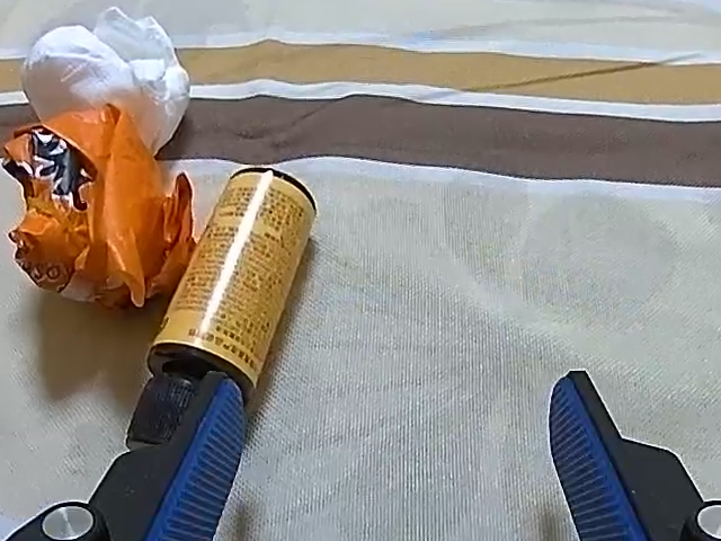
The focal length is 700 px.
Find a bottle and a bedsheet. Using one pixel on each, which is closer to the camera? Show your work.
Bottle: at (234, 284), depth ~ 14.3 cm
Bedsheet: at (510, 278), depth ~ 16.9 cm
Comparison: 14.3 < 16.9
Closer: bottle
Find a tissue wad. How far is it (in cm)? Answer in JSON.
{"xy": [110, 76], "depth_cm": 17.8}
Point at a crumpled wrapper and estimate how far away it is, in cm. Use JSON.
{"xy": [99, 222], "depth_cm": 13.6}
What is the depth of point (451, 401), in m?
0.147
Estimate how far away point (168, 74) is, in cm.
19.6
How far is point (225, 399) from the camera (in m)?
0.109
